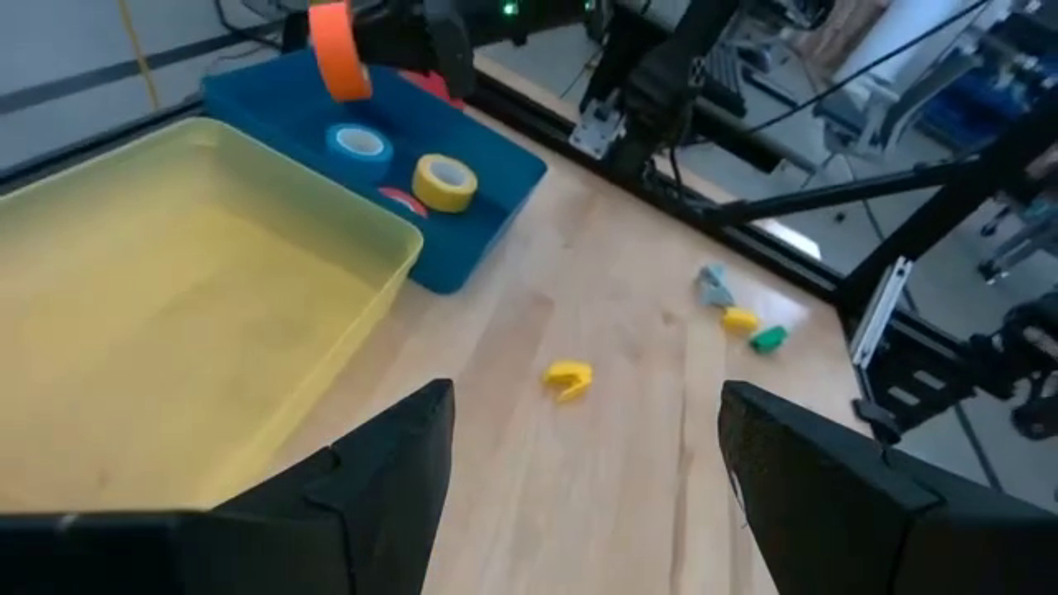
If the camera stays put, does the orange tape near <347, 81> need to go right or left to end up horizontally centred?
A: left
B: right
B
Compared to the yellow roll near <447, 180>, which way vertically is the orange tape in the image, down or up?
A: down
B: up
B
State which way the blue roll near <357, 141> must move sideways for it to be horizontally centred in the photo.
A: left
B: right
B
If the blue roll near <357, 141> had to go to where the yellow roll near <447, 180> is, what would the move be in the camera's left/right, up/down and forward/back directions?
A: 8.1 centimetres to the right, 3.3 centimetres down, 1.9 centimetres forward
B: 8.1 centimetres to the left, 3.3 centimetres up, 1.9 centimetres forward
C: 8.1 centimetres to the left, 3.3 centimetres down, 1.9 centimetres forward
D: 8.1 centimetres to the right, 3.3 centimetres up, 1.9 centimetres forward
A
